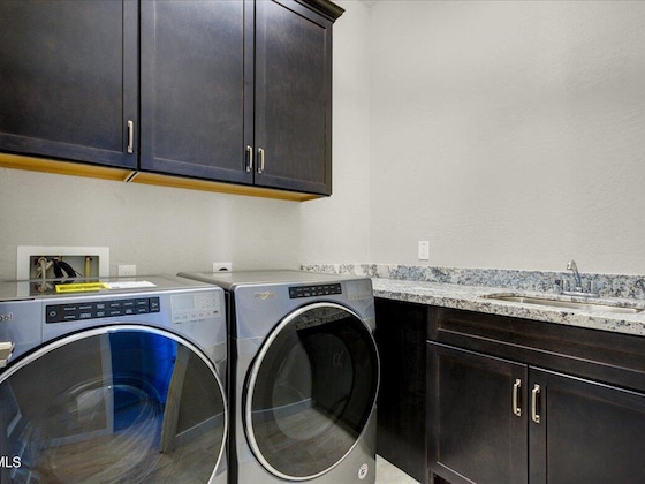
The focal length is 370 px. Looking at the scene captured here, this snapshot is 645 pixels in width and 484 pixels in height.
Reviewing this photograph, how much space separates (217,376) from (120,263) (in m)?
0.83

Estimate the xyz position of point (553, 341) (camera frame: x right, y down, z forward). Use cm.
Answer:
(81, 35, 134)

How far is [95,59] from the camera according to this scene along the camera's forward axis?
1.27 m

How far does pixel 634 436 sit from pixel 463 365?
1.80ft

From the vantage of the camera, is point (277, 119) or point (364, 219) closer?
point (277, 119)

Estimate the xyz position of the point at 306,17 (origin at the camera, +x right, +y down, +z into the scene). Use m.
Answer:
(-0.08, -1.14, 1.88)

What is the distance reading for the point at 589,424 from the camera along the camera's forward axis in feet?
4.10

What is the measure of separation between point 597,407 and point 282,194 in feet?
5.25

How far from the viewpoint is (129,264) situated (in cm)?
169

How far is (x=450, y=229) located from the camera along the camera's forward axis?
2.28 m

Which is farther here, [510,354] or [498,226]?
[498,226]

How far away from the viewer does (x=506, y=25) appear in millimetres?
2075

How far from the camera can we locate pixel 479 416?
152 cm

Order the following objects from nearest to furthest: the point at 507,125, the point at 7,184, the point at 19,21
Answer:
the point at 19,21 < the point at 7,184 < the point at 507,125

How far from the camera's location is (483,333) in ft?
5.00

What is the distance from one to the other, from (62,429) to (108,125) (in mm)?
993

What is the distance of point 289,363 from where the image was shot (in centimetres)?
137

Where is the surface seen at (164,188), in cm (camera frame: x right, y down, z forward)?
(-79, -27, 181)

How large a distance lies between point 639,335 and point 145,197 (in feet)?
6.46

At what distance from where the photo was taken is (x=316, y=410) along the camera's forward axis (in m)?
1.45

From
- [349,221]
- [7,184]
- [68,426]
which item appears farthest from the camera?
[349,221]

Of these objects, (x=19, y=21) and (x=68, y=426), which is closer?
(x=68, y=426)

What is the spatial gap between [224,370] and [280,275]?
57cm
